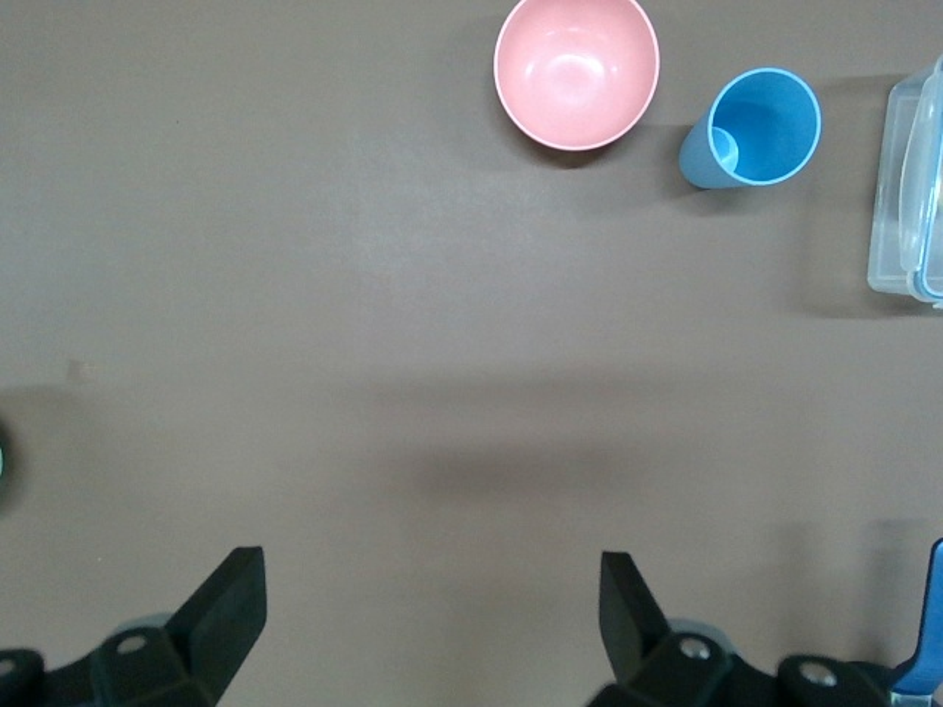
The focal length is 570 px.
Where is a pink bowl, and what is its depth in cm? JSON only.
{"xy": [575, 59], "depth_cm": 50.2}
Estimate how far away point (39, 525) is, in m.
0.58
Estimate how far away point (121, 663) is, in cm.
10.0
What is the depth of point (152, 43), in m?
0.52
